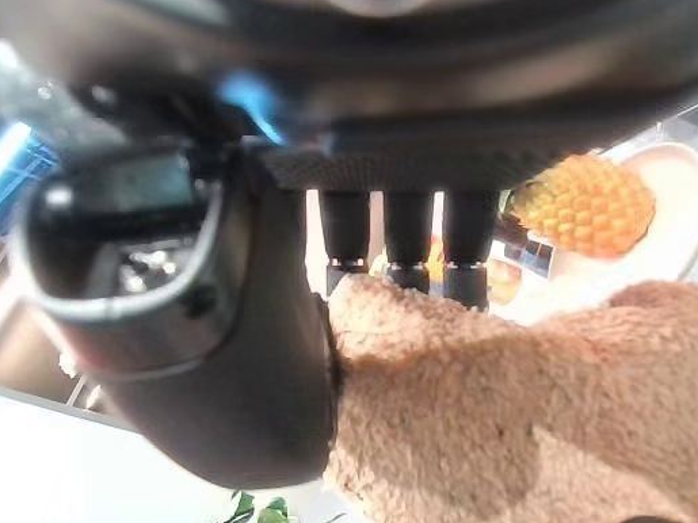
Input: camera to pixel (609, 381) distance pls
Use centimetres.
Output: Looks like 7.9 centimetres.
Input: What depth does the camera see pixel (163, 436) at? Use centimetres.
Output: That's 7.5 centimetres.
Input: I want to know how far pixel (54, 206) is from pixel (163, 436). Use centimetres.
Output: I'd say 4.3 centimetres.
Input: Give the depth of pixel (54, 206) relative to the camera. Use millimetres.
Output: Pixel (54, 206) sits about 59 millimetres away.
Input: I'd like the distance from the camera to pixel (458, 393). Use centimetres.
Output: The depth is 8.6 centimetres.
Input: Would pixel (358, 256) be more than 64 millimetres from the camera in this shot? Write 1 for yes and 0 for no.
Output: 1
